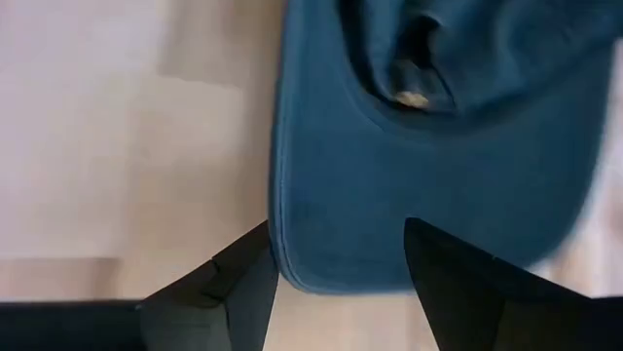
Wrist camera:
farther from camera (point (488, 54) vs point (469, 263)) - Point (488, 54)
point (468, 175) farther than point (421, 291) by - 0.057 m
point (312, 161) depth - 0.131 m
point (385, 203) distance from point (312, 161) - 0.038 m
viewer distance to point (194, 154) - 0.121 m
depth to point (385, 203) - 0.141 m
